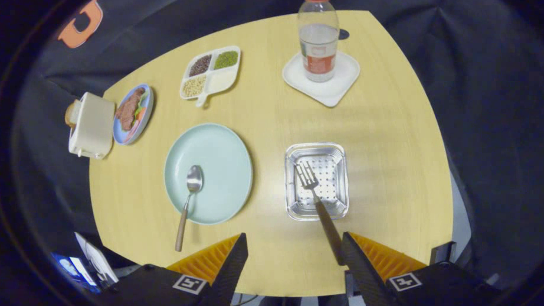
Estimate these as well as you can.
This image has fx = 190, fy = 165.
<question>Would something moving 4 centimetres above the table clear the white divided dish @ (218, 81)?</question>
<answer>yes</answer>
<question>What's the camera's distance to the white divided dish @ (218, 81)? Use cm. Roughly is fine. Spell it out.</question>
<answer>thirty-seven centimetres</answer>
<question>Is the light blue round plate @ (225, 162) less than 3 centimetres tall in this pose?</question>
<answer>yes</answer>
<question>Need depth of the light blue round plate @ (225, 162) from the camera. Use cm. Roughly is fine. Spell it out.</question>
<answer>thirty-four centimetres</answer>
